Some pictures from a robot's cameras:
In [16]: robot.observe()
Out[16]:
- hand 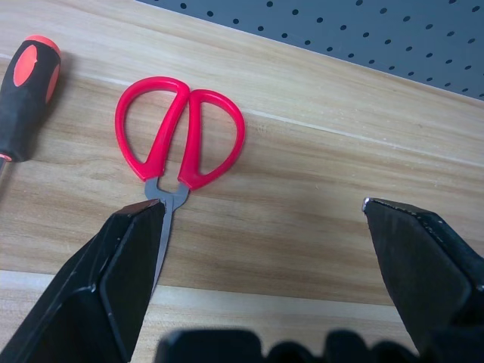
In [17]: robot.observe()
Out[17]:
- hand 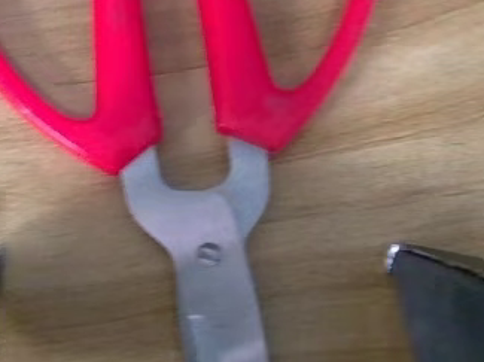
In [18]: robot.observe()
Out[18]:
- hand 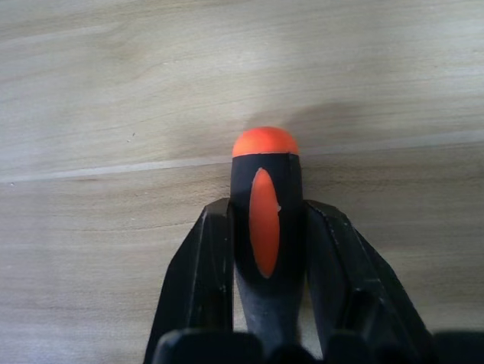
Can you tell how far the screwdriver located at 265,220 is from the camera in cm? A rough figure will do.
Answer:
9 cm
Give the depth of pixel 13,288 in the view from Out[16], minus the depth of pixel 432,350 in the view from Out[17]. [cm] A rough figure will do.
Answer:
5 cm
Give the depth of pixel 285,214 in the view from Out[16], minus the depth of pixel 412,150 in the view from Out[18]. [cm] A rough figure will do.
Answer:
10 cm
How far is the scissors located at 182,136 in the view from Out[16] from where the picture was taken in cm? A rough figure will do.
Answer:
21 cm
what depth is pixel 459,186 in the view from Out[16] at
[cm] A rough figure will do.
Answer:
26 cm
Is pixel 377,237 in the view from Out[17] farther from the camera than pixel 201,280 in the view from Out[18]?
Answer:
yes
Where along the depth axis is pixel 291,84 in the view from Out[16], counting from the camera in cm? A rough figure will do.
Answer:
26 cm
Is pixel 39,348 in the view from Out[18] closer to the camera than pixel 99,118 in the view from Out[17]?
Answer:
no
